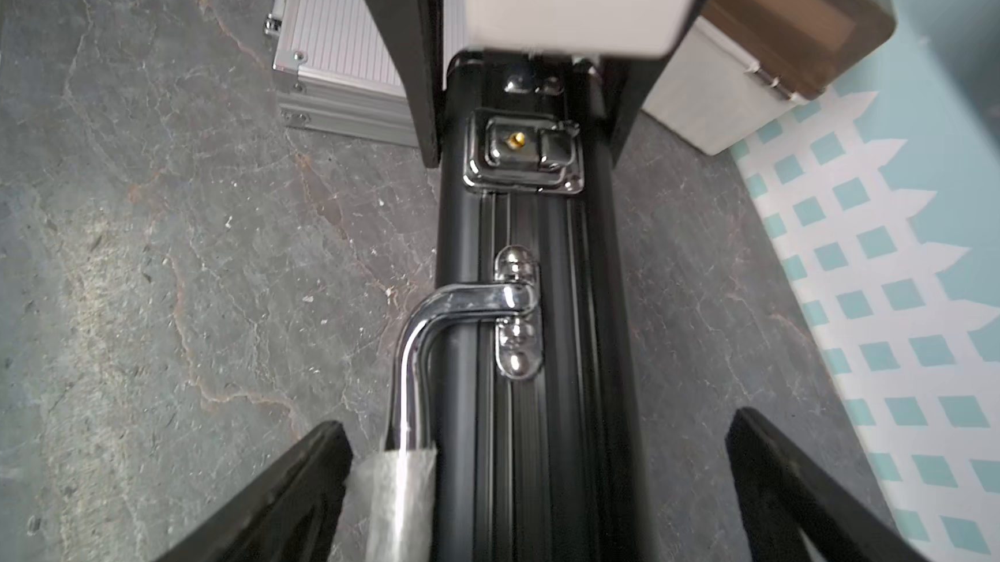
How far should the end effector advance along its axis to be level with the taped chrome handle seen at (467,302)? Approx. 0.022 m.
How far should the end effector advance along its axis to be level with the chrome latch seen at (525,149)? Approx. 0.064 m.
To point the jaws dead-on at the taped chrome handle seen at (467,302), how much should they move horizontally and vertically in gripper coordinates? 0.018 m left, then 0.025 m up.
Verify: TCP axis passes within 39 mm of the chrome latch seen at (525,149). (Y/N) N.
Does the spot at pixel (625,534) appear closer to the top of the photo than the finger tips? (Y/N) N.
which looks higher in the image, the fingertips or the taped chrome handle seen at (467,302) The taped chrome handle seen at (467,302).
